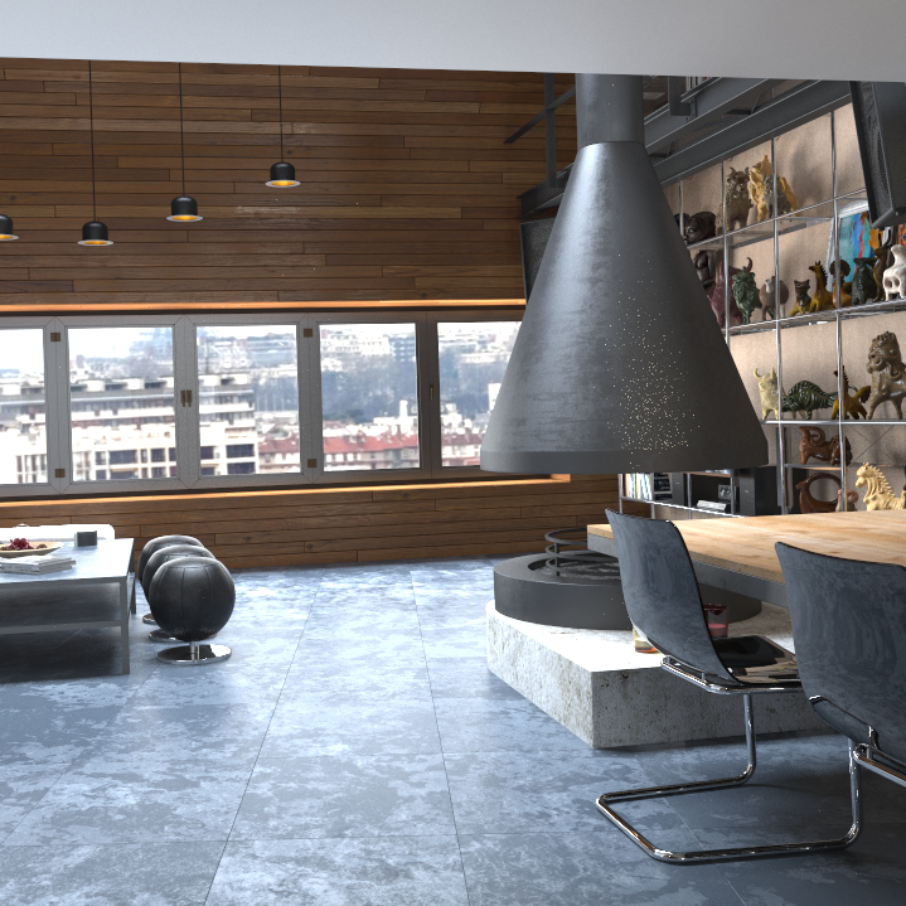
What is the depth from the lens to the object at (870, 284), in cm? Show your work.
Opposite edges: (868, 257), (868, 303)
Physical size parallel to the image plane ≈ 23.4 cm
Apparent size = 303 − 257 = 46 px
Focal length ≈ 1120 px
Depth = focal length × physical size ÷ apparent size = 1120 × 23.4 ÷ 46 = 569.7 cm
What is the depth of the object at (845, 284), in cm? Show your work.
Opposite edges: (840, 260), (843, 307)
Physical size parallel to the image plane ≈ 24.8 cm
Apparent size = √((843 − 840)² + (307 − 260)²) = 47 px
Depth = focal length × physical size ÷ apparent size = 1120 × 24.8 ÷ 47 = 591.0 cm
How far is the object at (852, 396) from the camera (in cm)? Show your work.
Opposite edges: (844, 366), (844, 418)
Physical size parallel to the image plane ≈ 27.2 cm
Apparent size = 418 − 366 = 52 px
Depth = focal length × physical size ÷ apparent size = 1120 × 27.2 ÷ 52 = 585.8 cm
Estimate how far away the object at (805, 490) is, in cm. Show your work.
Opposite edges: (796, 488), (839, 488)
Physical size parallel to the image plane ≈ 23.7 cm
Apparent size = 839 − 796 = 43 px
Depth = focal length × physical size ÷ apparent size = 1120 × 23.7 ÷ 43 = 617.3 cm
